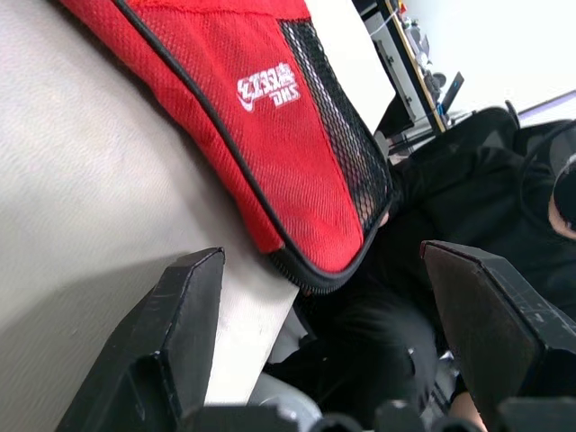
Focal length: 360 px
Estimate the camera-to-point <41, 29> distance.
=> About 88 mm.
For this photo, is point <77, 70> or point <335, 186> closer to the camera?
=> Point <77, 70> is the nearer one.
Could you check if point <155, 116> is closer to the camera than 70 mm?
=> no
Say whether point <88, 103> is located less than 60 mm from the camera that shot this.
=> no
